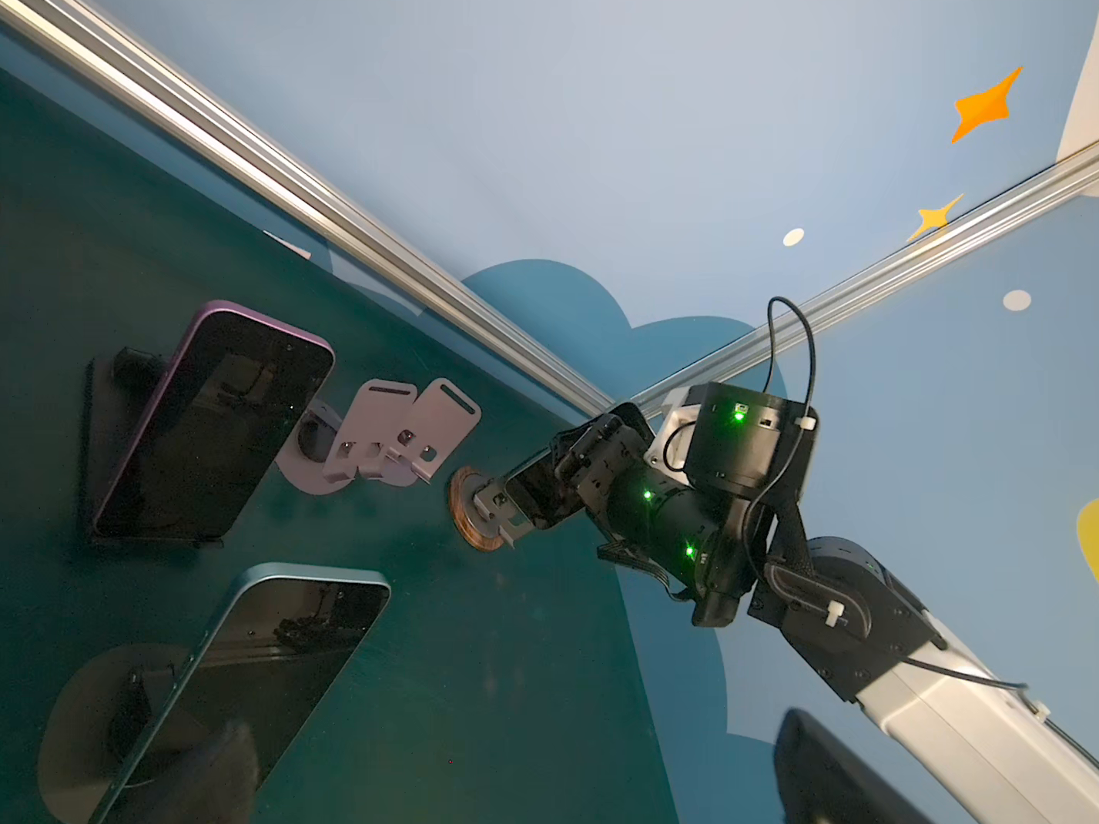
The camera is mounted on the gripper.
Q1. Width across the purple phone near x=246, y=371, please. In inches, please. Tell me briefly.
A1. The breadth of the purple phone near x=246, y=371 is about 2.7 in.

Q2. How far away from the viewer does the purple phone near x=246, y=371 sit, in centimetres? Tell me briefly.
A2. The purple phone near x=246, y=371 is at a depth of 25.6 cm.

